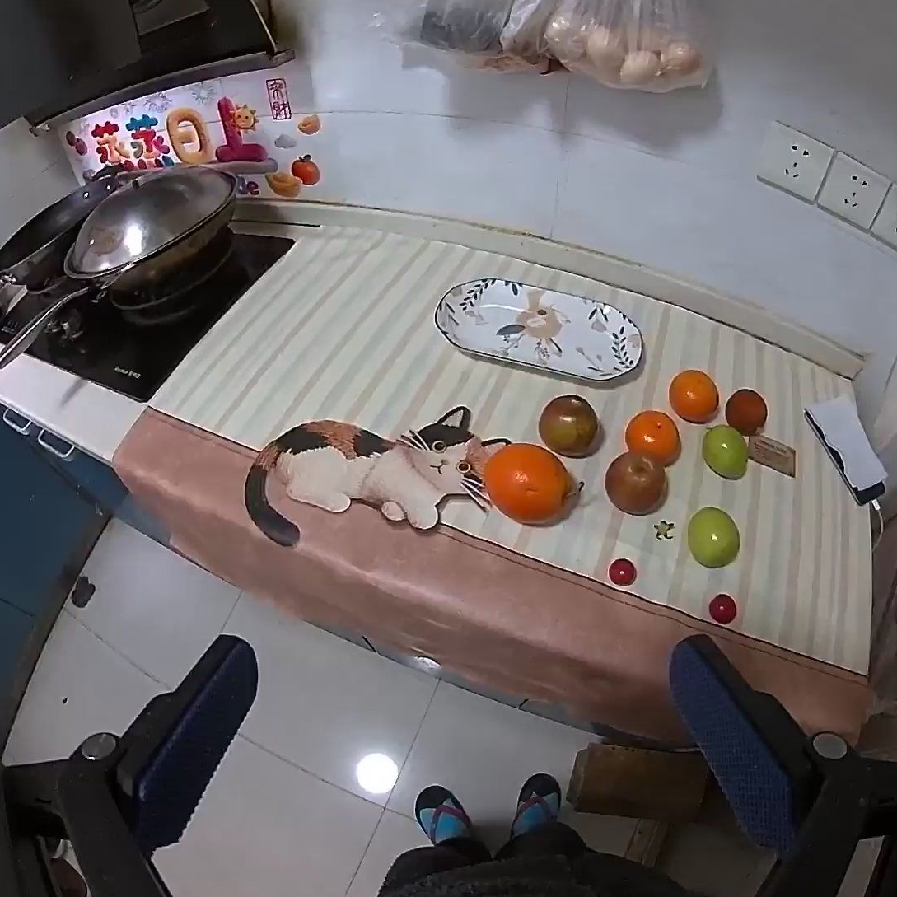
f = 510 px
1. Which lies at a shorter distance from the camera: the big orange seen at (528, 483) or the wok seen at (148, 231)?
The big orange
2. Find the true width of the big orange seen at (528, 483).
83 millimeters
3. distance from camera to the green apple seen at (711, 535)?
451 millimeters
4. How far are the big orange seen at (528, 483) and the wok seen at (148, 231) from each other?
624 millimeters
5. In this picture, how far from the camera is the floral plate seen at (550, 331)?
630 millimeters
